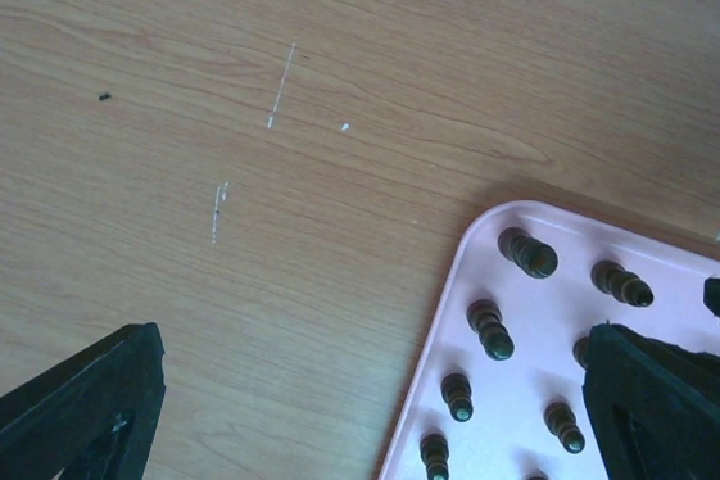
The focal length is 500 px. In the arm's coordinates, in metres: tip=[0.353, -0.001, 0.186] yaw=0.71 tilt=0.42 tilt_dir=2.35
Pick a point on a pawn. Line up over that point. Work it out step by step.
Pawn: at (534, 256)
Going straight down, the gripper lands at: (386, 234)
Offset right in the image ≈ 0.065 m
Offset up in the image ≈ -0.002 m
Image right, in the arm's axes = (cos(yaw), sin(yaw)) = (cos(0.71), sin(0.71)) = (0.758, 0.652)
Image up, in the arm's axes = (-sin(yaw), cos(yaw)) = (-0.652, 0.758)
Move = offset right * image right + offset up * image up = 0.065 * (0.758, 0.652) + (-0.002) * (-0.652, 0.758) = (0.051, 0.041) m
Goal = tip + move = (0.353, -0.001) + (0.051, 0.041) = (0.404, 0.040) m
Distance to move = sqrt(0.051^2 + 0.041^2) = 0.065 m
Lined up before moving (within 0.02 m)? 0.065 >= 0.02, so no
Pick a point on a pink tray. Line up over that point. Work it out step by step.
Pink tray: at (506, 442)
Going straight down, the gripper lands at: (386, 234)
Offset right in the image ≈ 0.064 m
Offset up in the image ≈ -0.111 m
Image right, in the arm's axes = (cos(yaw), sin(yaw)) = (cos(0.71), sin(0.71)) = (0.758, 0.652)
Image up, in the arm's axes = (-sin(yaw), cos(yaw)) = (-0.652, 0.758)
Move = offset right * image right + offset up * image up = 0.064 * (0.758, 0.652) + (-0.111) * (-0.652, 0.758) = (0.121, -0.042) m
Goal = tip + move = (0.353, -0.001) + (0.121, -0.042) = (0.474, -0.043) m
Distance to move = sqrt(0.121^2 + (-0.042)^2) = 0.128 m
Lined up before moving (within 0.02 m)? 0.128 >= 0.02, so no
